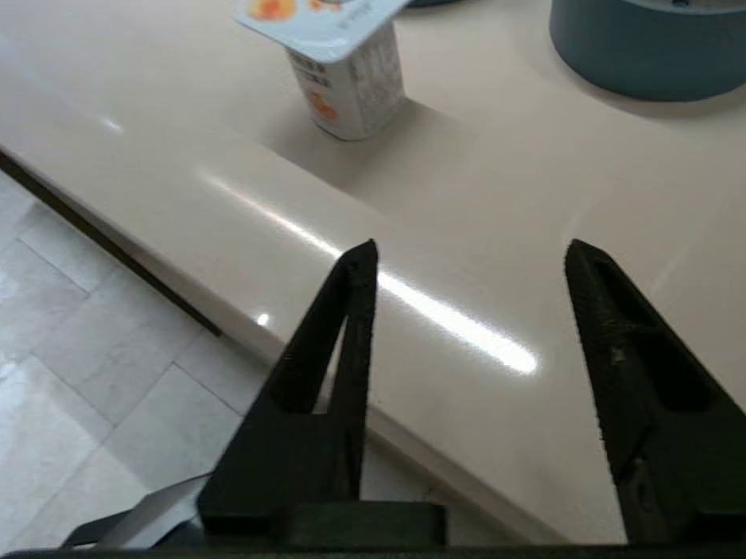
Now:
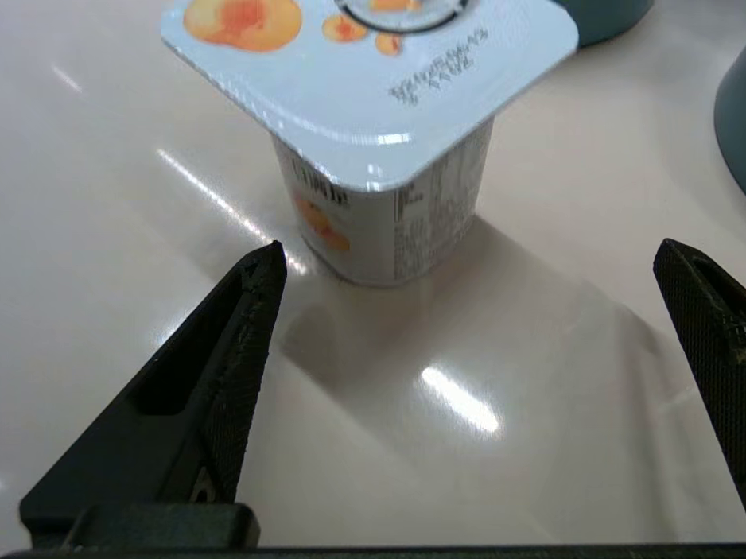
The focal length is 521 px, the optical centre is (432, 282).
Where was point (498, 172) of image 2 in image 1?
[421, 73]
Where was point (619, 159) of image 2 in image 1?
[494, 54]
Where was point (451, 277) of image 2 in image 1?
[397, 131]
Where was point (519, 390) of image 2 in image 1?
[436, 176]
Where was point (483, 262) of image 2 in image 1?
[414, 120]
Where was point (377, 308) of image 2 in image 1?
[359, 151]
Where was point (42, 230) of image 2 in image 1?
[180, 144]
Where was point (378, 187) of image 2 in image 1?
[334, 59]
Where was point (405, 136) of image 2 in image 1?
[345, 40]
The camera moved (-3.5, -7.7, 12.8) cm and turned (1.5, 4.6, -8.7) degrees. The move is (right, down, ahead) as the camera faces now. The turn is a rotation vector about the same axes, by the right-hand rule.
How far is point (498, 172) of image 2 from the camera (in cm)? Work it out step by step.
Match in image 1: (421, 73)
Lens distortion: small
Without the rotation = (421, 73) rotated by (-1.5, -4.6, 8.7) degrees = (410, 86)
Parallax in x = 410 − 498 = -88 px
Pixels from centre = 410 − 432 = -22 px
Depth = (focal length × move right − pixels from centre × move ahead) / parallax = (521 × (-3.5) − (-22) × 12.8) / (-88) = (-1823.5 − (-281.6)) / (-88) = -1541.9 / (-88) = 17.5 cm
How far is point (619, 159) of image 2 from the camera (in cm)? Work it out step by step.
Match in image 1: (494, 54)
Lens distortion: small
Without the rotation = (494, 54) rotated by (-1.5, -4.6, 8.7) degrees = (484, 81)
Parallax in x = 484 − 619 = -135 px
Pixels from centre = 484 − 432 = 52 px
Depth = (focal length × move right − pixels from centre × move ahead) / parallax = (521 × (-3.5) − 52 × 12.8) / (-135) = (-1823.5 − 665.6) / (-135) = -2489.1 / (-135) = 18.4 cm
